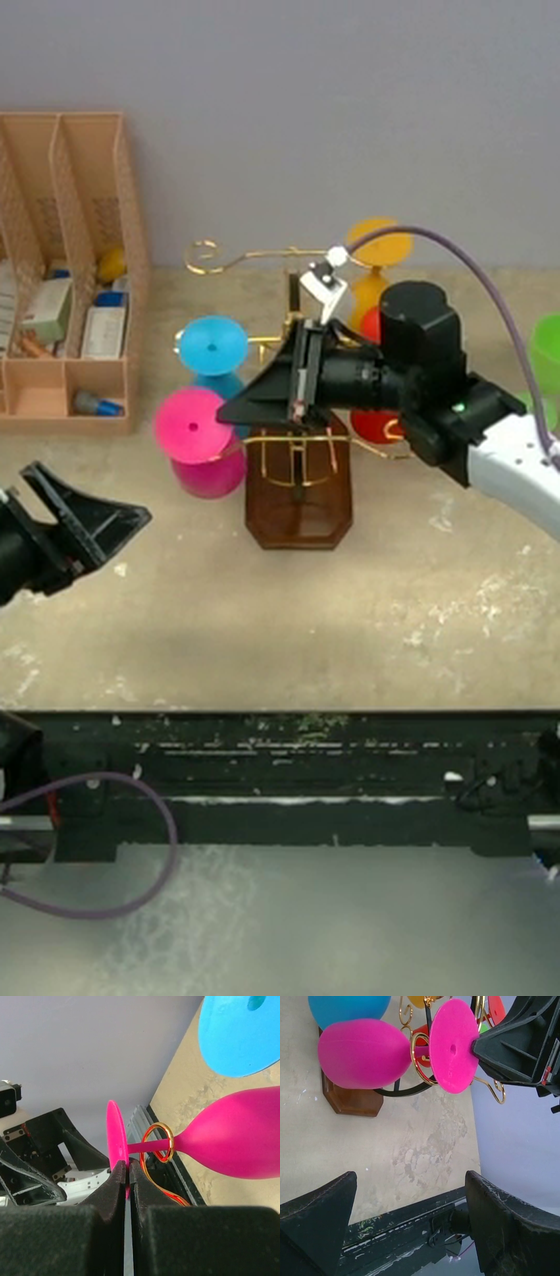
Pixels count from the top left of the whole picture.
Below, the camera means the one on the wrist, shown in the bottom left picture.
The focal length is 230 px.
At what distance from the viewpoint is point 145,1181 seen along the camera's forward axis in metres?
0.10

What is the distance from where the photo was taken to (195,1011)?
24.39 inches

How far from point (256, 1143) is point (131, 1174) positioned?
0.329 ft

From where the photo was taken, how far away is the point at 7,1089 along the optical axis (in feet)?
0.94

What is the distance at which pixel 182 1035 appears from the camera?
0.66 metres

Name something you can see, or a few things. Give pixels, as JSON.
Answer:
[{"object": "gold ring", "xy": [170, 1143]}]

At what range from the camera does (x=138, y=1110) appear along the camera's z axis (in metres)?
0.78

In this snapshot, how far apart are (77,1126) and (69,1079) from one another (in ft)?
0.59

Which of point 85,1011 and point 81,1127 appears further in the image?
point 81,1127

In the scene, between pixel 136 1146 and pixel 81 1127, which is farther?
pixel 81 1127

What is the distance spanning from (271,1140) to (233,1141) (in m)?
0.02

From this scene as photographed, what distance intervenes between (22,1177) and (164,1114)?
0.45 m

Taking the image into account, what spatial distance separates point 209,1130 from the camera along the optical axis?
0.577ft

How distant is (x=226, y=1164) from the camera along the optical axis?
0.17 m

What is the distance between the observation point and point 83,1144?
317mm

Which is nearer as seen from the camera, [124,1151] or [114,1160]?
[124,1151]

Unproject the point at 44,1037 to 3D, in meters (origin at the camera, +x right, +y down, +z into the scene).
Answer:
(-0.236, -0.243, 0.555)

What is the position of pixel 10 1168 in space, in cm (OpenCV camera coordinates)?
(-16.0, 4.0, 27.2)
